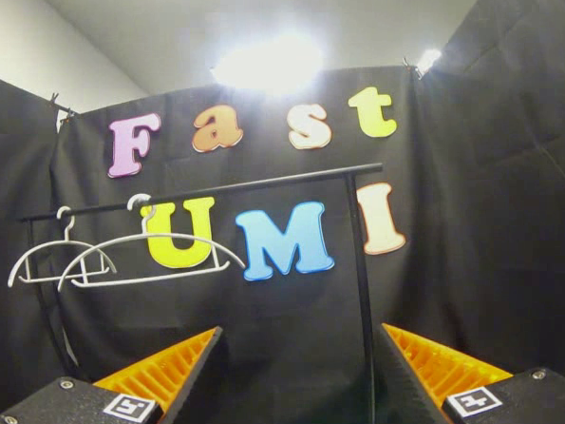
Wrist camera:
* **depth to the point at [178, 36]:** 2229 mm
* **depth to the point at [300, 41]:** 2544 mm
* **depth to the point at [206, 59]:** 2678 mm
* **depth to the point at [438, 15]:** 2020 mm
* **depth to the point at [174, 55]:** 2501 mm
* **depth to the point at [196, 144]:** 1204 mm
